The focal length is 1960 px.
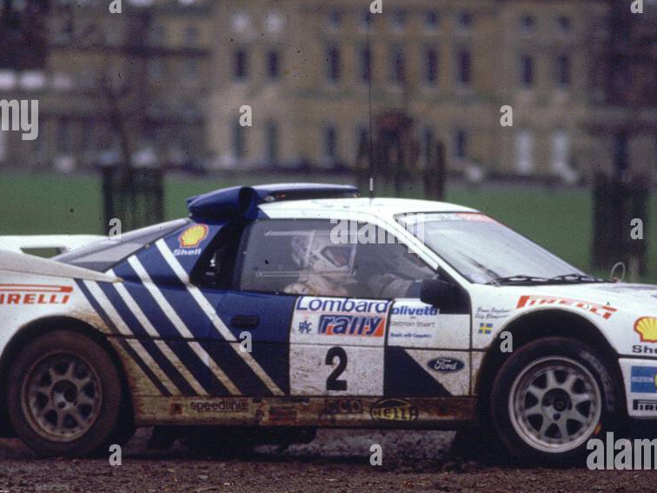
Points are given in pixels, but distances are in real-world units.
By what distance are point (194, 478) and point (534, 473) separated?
1848 mm

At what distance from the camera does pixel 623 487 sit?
9943mm

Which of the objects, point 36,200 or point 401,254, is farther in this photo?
point 36,200

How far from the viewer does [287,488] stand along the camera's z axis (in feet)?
33.4

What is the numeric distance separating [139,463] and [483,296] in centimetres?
226

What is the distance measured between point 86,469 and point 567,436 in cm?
273

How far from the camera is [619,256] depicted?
34.6 m

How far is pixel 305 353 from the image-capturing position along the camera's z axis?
11195mm

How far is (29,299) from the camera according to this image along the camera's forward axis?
1191 centimetres

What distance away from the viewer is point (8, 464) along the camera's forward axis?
454 inches

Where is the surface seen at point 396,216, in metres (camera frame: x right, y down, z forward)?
(0.41, -0.18, 11.66)

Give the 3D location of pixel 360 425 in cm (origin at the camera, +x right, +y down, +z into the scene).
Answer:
(18, 101, 1103)

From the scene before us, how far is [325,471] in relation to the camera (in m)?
11.0

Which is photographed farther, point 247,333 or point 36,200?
point 36,200

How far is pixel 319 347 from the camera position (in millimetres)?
11170

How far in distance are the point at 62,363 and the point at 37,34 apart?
12053mm

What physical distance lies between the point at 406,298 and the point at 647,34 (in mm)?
20876

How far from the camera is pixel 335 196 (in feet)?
41.3

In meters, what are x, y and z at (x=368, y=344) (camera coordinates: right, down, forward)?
(0.23, 0.56, 11.09)

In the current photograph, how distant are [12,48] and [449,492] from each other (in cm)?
1544
